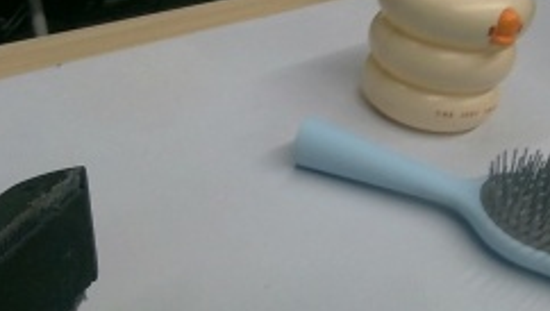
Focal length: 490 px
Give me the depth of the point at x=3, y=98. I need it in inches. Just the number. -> 13.2
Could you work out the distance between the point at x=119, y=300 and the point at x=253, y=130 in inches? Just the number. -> 5.9
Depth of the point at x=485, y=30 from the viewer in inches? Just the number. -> 11.5
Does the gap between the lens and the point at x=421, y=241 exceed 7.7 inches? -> yes
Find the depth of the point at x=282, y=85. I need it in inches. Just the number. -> 15.1
